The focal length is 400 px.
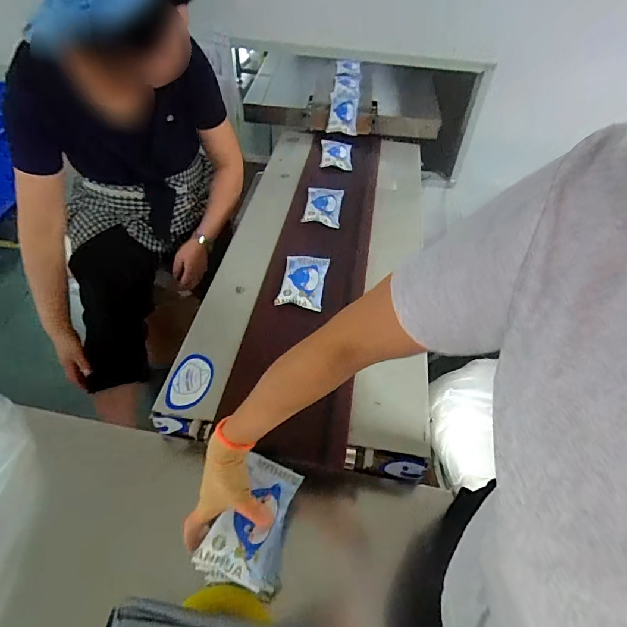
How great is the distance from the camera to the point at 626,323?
17.5 centimetres

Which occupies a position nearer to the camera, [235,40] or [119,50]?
[119,50]

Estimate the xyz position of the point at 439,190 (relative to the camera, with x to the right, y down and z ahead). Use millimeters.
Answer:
(397, -388, 1270)

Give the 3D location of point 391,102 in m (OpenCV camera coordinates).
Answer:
(0.233, -0.636, 1.215)

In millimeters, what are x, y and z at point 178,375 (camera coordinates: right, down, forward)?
(-216, 100, 648)

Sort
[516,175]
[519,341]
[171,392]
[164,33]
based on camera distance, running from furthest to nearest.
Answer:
[516,175] > [164,33] > [171,392] > [519,341]

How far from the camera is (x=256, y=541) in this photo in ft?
1.62

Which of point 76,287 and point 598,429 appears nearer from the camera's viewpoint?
point 598,429

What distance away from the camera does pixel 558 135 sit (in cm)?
111.0

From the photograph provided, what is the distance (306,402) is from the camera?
18.00 inches

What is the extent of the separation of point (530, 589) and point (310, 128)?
4.135ft

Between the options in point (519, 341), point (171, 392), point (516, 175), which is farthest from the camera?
point (516, 175)

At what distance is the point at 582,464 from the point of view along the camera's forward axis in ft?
0.60

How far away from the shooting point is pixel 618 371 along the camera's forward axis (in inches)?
6.86

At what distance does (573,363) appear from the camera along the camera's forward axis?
0.19 m

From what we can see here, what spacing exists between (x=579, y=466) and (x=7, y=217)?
2.59m

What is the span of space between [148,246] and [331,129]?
24.09 inches

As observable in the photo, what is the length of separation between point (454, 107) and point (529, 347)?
1300 mm

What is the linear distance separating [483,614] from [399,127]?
1.24 m

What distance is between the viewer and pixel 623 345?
174mm

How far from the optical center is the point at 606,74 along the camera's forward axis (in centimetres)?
103.7

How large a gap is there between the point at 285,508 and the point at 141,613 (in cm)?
19.0

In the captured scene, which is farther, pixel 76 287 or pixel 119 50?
pixel 76 287
